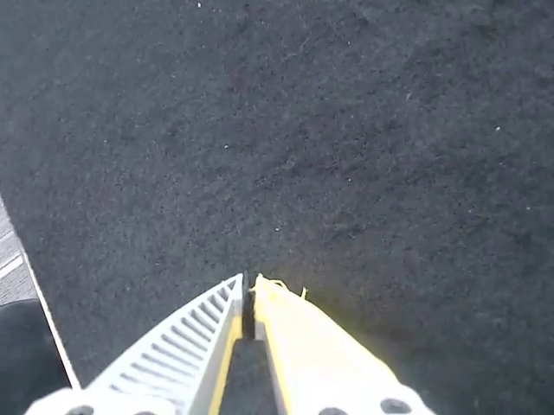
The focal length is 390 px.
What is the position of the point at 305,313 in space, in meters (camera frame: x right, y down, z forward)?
(0.011, 0.032, 0.113)

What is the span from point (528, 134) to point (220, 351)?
15.9cm

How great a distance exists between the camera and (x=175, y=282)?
0.208m

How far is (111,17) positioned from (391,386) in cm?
25.9

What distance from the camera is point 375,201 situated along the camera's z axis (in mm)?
185

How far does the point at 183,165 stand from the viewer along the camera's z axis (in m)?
0.217

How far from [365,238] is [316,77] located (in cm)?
8.6

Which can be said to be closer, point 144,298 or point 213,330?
point 213,330

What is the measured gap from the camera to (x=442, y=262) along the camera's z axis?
0.174 metres

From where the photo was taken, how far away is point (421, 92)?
0.616ft

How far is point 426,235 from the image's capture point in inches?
6.98

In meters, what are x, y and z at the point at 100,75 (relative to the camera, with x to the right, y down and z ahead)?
(-0.103, -0.079, 0.243)

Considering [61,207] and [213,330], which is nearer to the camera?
[213,330]

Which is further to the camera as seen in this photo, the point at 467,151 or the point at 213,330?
the point at 467,151

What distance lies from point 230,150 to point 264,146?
0.062 feet

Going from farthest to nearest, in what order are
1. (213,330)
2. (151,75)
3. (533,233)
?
(151,75)
(533,233)
(213,330)

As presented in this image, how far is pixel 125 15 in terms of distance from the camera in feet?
0.806

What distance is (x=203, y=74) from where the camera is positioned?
8.78 inches

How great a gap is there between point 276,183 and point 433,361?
10.7 centimetres

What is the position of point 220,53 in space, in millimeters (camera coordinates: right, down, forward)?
(-27, -85, 222)

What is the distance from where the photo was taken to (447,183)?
7.01 inches

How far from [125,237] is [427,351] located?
6.41 inches

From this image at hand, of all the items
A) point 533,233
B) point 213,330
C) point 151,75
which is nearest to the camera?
point 213,330
